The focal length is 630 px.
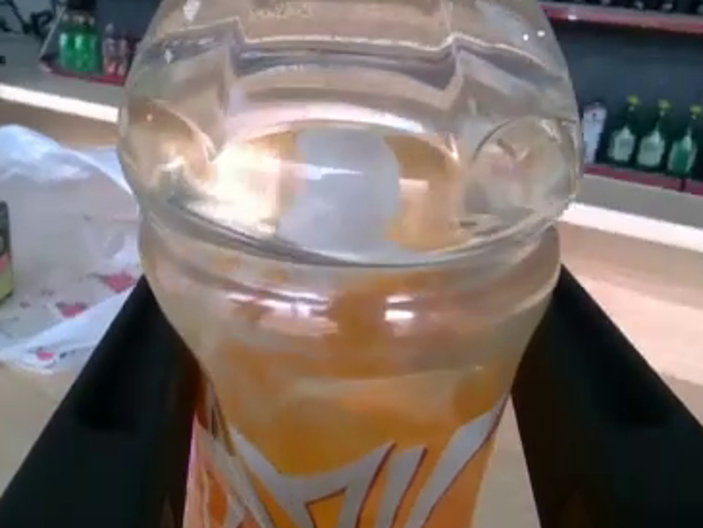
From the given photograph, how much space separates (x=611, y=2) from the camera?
180.4 centimetres

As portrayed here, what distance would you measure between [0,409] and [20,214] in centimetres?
30.8

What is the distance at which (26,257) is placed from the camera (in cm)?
67.9

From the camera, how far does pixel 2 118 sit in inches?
36.64

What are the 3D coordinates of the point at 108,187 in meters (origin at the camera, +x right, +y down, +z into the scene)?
(-0.277, -0.086, 0.701)

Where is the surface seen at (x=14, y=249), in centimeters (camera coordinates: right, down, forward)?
(-37.6, -1.6, 67.8)

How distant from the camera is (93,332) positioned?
20.85 inches

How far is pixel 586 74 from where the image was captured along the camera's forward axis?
1993 millimetres

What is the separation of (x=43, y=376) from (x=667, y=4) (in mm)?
1864

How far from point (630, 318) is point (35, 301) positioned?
59.9cm

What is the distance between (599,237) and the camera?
0.647 metres

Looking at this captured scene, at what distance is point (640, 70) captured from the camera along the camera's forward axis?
1.938 m

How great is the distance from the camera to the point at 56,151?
66.2 centimetres

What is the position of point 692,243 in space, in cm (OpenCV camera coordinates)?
(29.7, -1.7, 57.5)

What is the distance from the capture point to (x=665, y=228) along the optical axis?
0.556 meters
